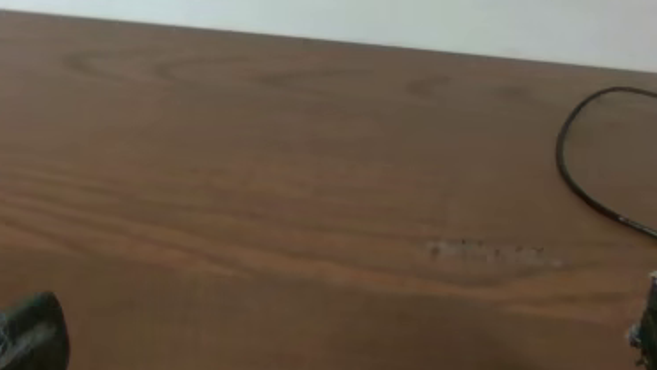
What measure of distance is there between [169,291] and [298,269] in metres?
0.07

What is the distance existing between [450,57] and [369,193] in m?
0.25

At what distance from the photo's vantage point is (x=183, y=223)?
1.210 ft

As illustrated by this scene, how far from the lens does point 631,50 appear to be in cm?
57.0

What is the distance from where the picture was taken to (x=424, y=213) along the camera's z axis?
0.39 metres

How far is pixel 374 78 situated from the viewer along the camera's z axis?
543 millimetres

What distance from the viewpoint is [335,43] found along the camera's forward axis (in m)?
0.60

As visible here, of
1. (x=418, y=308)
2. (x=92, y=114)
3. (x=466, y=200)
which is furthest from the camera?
(x=92, y=114)

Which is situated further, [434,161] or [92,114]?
[92,114]

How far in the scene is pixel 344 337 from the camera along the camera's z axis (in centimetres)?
30.4

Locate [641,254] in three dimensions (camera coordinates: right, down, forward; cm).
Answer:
(19.9, 4.4, 36.2)

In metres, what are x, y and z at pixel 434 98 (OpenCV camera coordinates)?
(0.097, -0.079, 0.516)

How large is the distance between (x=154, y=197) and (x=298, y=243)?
0.346ft

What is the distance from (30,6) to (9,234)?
14.54 inches

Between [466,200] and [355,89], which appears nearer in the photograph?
[466,200]

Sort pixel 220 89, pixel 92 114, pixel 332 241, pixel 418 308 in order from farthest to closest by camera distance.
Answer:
pixel 220 89
pixel 92 114
pixel 332 241
pixel 418 308

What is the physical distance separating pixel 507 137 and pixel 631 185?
0.10 m

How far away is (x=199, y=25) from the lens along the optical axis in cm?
60.5

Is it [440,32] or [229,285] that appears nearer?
[229,285]

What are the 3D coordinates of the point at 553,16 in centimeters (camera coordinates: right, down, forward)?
(22.6, -16.9, 55.9)

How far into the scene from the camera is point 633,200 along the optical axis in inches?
16.00

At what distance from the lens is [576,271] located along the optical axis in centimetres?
34.9

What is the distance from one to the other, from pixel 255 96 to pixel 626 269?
1.042ft
